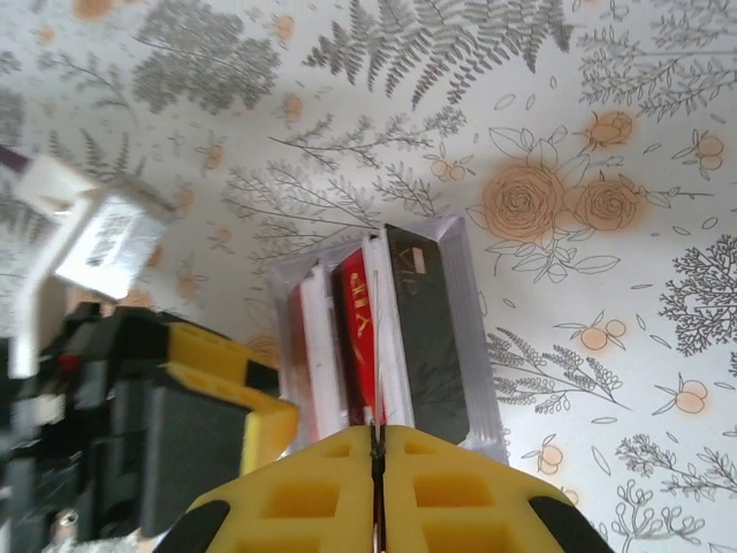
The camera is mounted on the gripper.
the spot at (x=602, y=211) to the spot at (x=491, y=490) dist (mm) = 198
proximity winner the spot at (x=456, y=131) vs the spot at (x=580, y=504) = spot at (x=580, y=504)
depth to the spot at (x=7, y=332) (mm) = 330
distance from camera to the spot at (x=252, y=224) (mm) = 282
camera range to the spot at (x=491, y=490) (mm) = 65
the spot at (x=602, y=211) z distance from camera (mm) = 224
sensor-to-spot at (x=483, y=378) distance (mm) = 230
